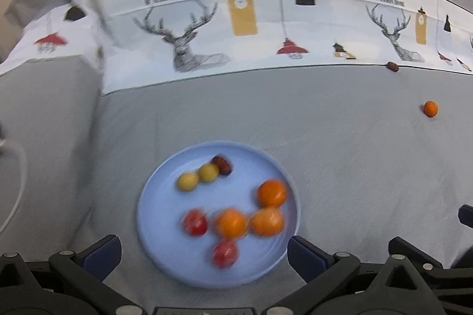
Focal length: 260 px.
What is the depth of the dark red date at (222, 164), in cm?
35.0
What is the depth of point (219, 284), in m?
0.267
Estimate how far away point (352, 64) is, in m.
0.491
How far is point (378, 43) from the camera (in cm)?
52.3
